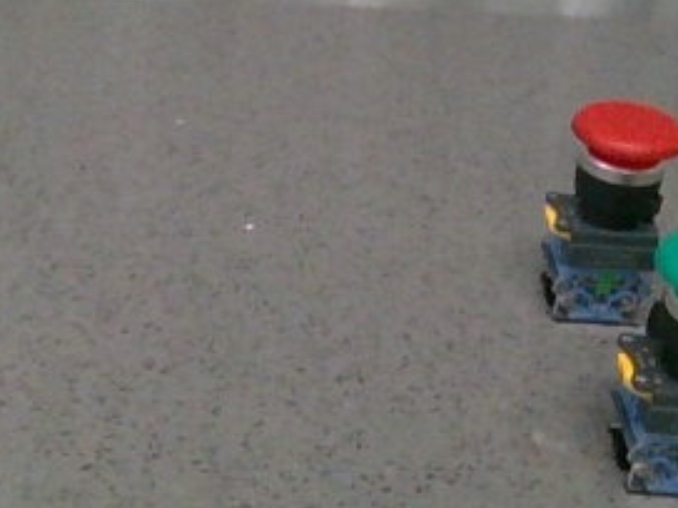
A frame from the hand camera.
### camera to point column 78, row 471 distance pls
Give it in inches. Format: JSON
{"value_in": 11.7}

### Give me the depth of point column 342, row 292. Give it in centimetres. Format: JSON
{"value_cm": 38.4}

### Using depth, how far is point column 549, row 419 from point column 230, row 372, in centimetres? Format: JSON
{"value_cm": 10.6}

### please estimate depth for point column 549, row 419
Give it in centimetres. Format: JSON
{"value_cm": 33.4}

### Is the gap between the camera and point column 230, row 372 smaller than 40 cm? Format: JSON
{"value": true}

